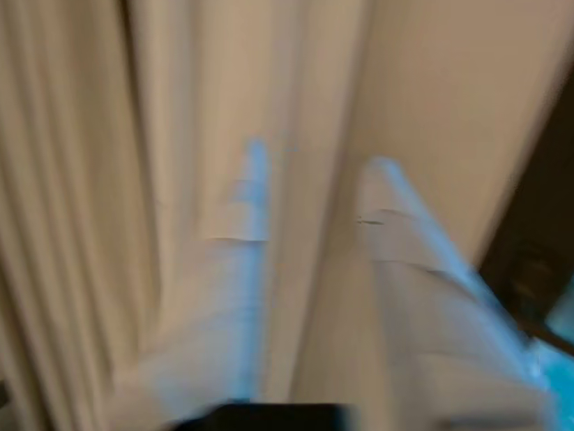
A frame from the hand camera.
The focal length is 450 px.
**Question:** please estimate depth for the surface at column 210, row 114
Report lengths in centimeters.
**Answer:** 44.1 cm

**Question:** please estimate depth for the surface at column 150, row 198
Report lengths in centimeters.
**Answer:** 54.0 cm

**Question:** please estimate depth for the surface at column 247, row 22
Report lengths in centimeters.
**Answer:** 39.4 cm

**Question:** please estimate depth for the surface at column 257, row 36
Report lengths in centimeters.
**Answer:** 40.0 cm

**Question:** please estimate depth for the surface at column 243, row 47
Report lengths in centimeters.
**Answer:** 40.6 cm

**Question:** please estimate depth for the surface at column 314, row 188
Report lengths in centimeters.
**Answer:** 51.4 cm

